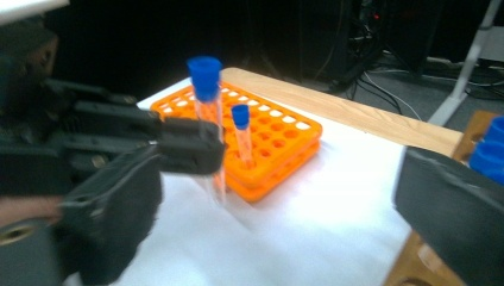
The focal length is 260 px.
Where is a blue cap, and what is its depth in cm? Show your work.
Pixel: (205, 66)
Edge pixels: (192, 82), (219, 74)
Span in pixels = sqrt((219 - 192)^2 + (82 - 74)^2) = 28 px
True span ≈ 1.5 cm
Depth = focal length * true span / span in pixels = 260 * 1.5 / 28 = 13.9 cm
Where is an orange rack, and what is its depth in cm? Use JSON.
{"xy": [285, 134], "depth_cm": 30.6}
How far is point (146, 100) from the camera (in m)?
0.52
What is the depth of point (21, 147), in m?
0.11
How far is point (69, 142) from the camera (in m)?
0.12
